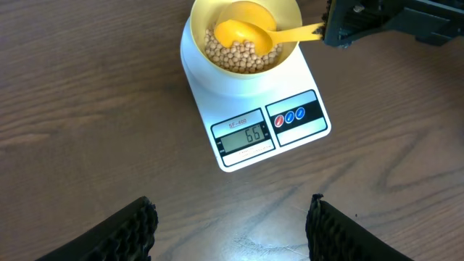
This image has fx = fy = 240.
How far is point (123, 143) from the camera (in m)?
0.30
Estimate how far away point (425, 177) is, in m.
0.31
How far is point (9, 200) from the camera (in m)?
0.29
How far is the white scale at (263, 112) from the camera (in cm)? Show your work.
Real span ≈ 14.8 cm
Opposite edges: (196, 100), (304, 60)
Span in the image = √((304 − 196)² + (100 − 60)²) = 115 px
Depth = focal length × real span / span in the image = 240 × 14.8 / 115 = 30.9 cm
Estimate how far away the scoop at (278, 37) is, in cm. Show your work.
Real span ≈ 11.2 cm
Opposite edges: (215, 36), (319, 39)
Span in the image = √((319 − 215)² + (39 − 36)²) = 104 px
Depth = focal length × real span / span in the image = 240 × 11.2 / 104 = 25.8 cm
